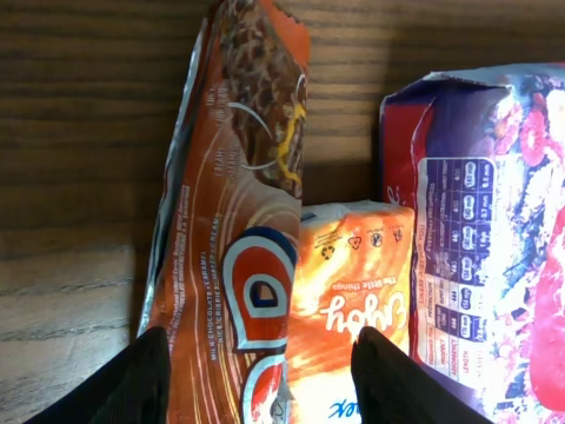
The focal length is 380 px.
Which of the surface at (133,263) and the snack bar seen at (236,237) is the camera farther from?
surface at (133,263)
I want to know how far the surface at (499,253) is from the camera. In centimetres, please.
11.8
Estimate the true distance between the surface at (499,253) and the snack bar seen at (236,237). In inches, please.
3.1
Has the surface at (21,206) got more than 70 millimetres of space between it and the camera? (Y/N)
Y
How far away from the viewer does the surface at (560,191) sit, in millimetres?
121
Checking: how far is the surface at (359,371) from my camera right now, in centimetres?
9.0
